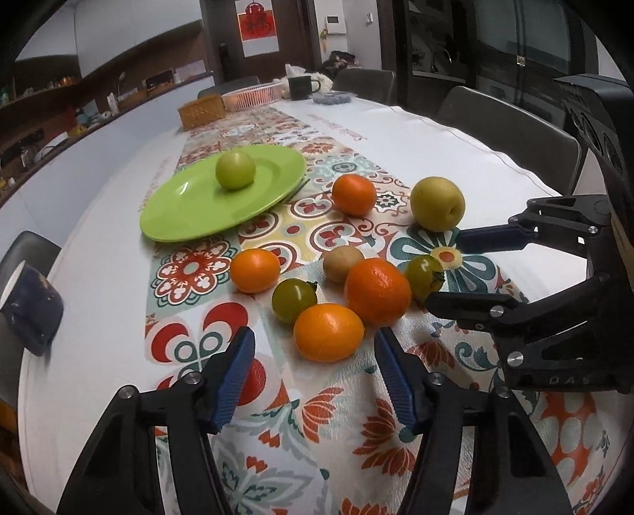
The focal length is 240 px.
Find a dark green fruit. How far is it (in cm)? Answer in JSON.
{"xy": [293, 296], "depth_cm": 14.1}
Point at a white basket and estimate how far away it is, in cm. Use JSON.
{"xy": [243, 99], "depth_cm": 71.1}
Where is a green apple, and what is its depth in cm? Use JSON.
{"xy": [436, 203], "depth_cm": 16.8}
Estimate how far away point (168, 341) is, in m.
0.151
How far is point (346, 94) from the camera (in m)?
0.610
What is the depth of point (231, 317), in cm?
16.1
